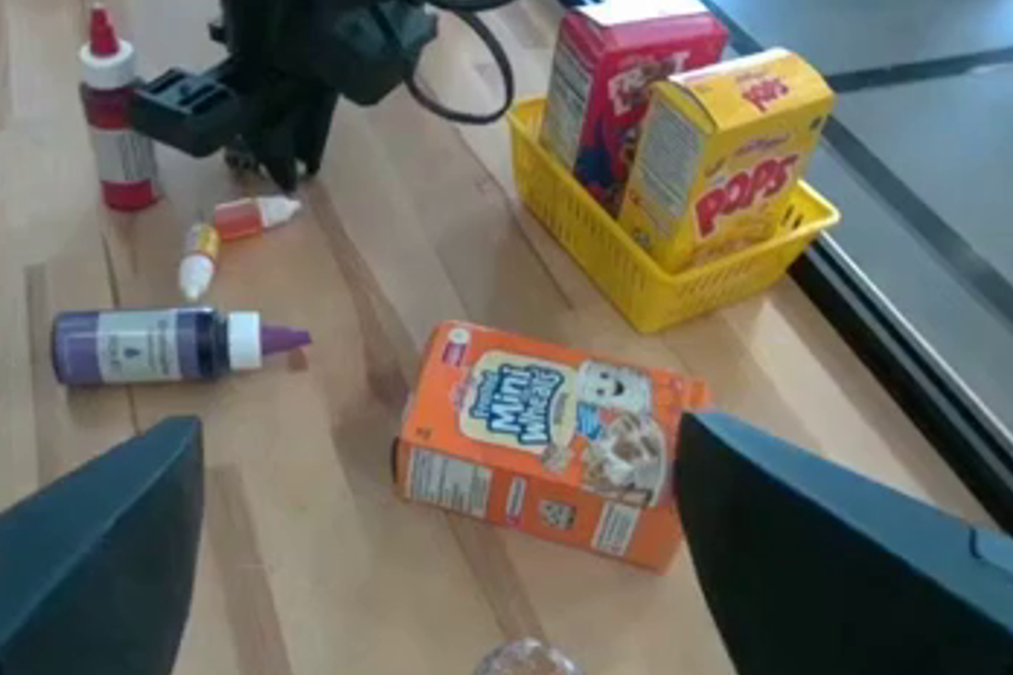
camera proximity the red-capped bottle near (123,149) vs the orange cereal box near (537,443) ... the orange cereal box
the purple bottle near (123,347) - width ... 32 mm
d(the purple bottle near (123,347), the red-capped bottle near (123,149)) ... 131 mm
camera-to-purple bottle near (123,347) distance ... 435 mm
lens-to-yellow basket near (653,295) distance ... 462 mm
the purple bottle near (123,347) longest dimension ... 117 mm
